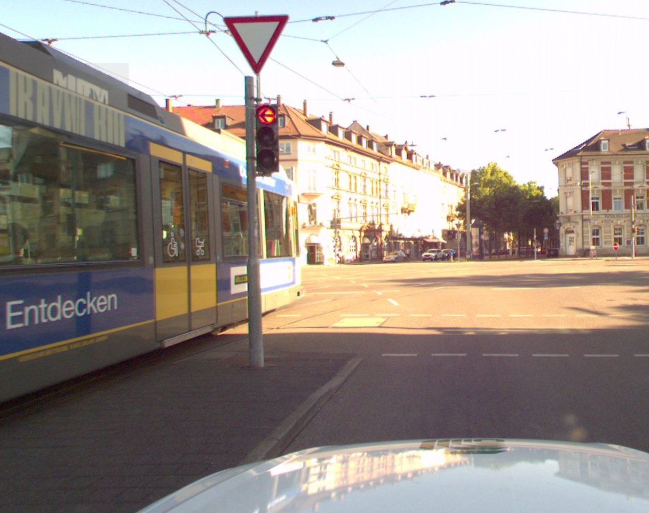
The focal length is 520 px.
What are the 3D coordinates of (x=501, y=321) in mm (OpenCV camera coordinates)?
(3382, 1225, 9361)

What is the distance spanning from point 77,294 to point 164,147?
2.30 meters

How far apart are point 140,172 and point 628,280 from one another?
55.7ft

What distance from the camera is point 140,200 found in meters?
6.54

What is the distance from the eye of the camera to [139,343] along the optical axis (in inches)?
256

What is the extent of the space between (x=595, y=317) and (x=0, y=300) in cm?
906

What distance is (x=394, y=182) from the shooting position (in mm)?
77756

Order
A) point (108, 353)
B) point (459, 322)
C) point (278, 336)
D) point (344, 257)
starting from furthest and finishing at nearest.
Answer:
point (344, 257), point (459, 322), point (278, 336), point (108, 353)

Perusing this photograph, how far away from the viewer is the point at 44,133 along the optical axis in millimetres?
5273

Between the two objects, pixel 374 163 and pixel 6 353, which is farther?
pixel 374 163

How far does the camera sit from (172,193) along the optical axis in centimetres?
818

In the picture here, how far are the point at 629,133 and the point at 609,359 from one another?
59.4 meters

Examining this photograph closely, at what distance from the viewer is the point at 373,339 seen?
8.28 metres

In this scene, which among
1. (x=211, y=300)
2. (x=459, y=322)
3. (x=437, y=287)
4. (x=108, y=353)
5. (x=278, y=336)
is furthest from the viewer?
(x=437, y=287)

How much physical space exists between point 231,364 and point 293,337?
5.92ft

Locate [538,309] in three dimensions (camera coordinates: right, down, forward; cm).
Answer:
(481, 119, 1086)

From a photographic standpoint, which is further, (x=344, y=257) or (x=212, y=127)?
(x=344, y=257)

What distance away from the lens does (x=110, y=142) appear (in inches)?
241

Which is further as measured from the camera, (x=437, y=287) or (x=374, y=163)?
(x=374, y=163)

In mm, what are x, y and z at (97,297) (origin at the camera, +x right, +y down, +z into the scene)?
(-2120, 384, 5877)

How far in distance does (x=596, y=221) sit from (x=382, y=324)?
51.1 meters

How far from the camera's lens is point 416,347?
750 cm

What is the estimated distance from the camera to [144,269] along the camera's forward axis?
652cm
